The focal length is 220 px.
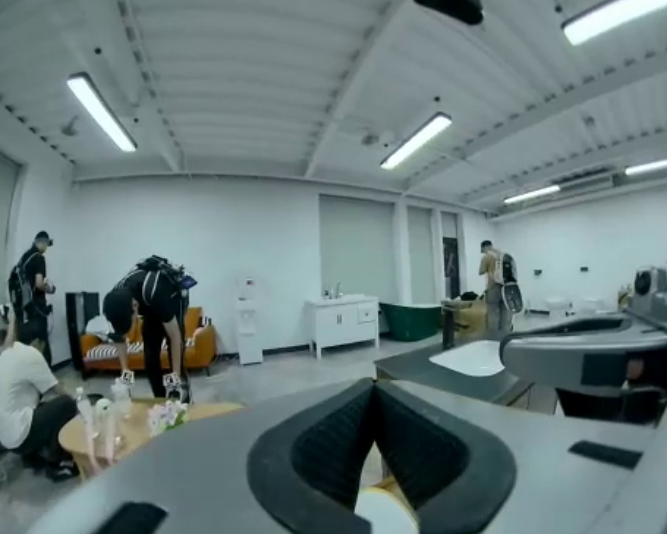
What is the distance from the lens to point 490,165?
9.626 feet

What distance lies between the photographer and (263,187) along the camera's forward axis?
3293 mm

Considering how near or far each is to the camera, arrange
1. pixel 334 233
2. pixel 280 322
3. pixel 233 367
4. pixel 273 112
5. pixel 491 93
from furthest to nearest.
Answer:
pixel 334 233
pixel 280 322
pixel 233 367
pixel 273 112
pixel 491 93

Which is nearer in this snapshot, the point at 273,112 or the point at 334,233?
the point at 273,112

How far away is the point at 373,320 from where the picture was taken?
127.36 inches

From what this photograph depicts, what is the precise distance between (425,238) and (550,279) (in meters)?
3.177

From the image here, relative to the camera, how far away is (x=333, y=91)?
1.835m

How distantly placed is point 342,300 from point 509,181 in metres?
3.825

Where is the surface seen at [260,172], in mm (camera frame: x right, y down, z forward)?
(-1094, -1377, 3126)

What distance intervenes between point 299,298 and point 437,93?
3.099m

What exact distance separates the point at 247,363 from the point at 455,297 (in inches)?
171.45

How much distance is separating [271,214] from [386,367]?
3.006 meters

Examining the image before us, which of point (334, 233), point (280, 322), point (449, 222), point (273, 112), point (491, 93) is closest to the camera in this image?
point (491, 93)

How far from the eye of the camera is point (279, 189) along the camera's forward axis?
3369 millimetres

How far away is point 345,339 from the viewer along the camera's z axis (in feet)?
10.093

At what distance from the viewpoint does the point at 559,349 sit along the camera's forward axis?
7.4cm

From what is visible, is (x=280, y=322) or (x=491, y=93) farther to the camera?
(x=280, y=322)

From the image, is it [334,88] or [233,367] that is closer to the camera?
[334,88]

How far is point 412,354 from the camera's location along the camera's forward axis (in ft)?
2.884

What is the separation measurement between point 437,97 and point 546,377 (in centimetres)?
256.4

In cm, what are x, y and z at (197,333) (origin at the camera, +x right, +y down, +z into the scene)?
(-170.2, 79.9, 253.6)

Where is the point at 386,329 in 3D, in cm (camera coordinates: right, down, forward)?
(90.3, 109.1, 368.9)

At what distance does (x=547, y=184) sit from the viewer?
3014 mm
